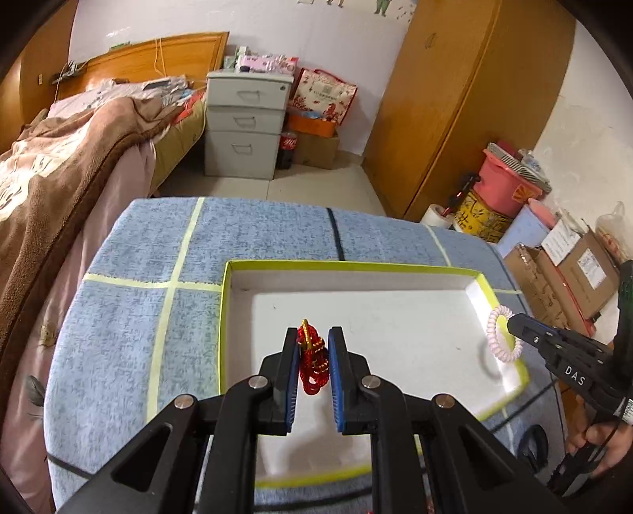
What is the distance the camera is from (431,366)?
18.5cm

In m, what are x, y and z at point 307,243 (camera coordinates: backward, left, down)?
(-0.247, 0.005, -0.029)

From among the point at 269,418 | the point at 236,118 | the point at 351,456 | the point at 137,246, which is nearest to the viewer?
the point at 269,418

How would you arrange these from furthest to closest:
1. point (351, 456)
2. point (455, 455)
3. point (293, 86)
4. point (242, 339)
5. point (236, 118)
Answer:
point (293, 86)
point (236, 118)
point (242, 339)
point (351, 456)
point (455, 455)

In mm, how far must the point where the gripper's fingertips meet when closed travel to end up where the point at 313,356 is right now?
18

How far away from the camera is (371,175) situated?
147.4 cm

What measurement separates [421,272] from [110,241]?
318mm

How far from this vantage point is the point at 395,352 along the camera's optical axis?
188mm

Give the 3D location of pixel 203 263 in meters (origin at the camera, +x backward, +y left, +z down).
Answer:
(-0.202, 0.097, -0.008)

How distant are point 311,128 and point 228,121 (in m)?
0.511

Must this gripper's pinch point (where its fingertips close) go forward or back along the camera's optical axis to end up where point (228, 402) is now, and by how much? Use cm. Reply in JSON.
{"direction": "back", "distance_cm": 6.9}

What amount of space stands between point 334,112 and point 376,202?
608 mm

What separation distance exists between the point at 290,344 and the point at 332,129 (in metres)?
1.471

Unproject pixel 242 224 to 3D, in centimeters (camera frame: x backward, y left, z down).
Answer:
(-24.3, 7.3, -4.9)

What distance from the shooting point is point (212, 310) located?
17.6 centimetres

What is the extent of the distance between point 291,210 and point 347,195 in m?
1.144

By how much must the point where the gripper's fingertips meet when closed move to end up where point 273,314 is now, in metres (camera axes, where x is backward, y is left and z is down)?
(-0.057, 0.031, -0.002)

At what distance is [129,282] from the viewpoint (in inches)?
6.63

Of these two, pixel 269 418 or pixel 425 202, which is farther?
pixel 425 202

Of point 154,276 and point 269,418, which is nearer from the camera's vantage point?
point 269,418

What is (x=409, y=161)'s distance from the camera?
3.312 feet

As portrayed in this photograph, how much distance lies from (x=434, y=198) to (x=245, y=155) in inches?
37.21

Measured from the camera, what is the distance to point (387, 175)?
1.254 m

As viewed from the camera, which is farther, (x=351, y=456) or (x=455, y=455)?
(x=351, y=456)

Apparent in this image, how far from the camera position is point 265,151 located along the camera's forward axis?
1.115 m

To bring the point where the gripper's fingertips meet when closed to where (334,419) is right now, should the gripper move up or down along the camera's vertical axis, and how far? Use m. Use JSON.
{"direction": "down", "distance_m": 0.065}

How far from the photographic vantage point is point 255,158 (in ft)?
3.731
